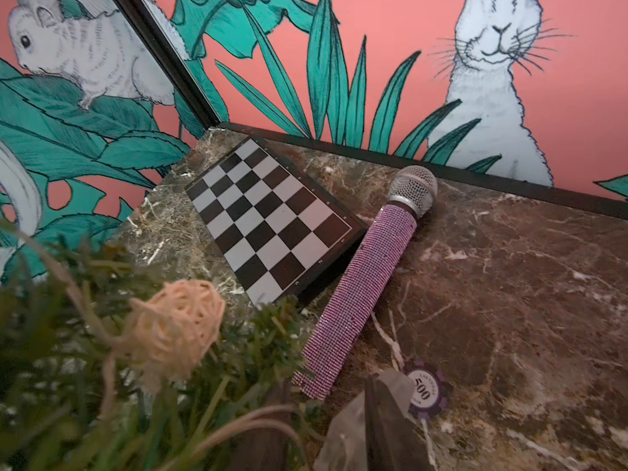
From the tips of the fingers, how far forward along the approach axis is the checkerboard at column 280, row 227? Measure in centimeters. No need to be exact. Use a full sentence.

The gripper's remaining advance to be level with the checkerboard at column 280, row 227 is 25 centimeters.

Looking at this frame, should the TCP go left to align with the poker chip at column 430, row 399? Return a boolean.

false

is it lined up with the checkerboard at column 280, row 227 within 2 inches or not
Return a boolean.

false

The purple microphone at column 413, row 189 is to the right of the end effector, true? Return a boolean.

true

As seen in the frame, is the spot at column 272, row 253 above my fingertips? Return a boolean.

True.

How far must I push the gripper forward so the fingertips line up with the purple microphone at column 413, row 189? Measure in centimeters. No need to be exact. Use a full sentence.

The forward distance from the fingertips along the approach axis to the purple microphone at column 413, row 189 is 22 centimeters.

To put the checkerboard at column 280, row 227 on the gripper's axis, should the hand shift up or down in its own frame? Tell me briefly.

You'd move down.

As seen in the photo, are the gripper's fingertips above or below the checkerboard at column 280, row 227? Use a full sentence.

In the photo, the gripper's fingertips are below the checkerboard at column 280, row 227.

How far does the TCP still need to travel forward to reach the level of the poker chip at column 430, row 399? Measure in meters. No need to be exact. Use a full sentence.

The approach-axis offset between the TCP and the poker chip at column 430, row 399 is 0.09 meters.

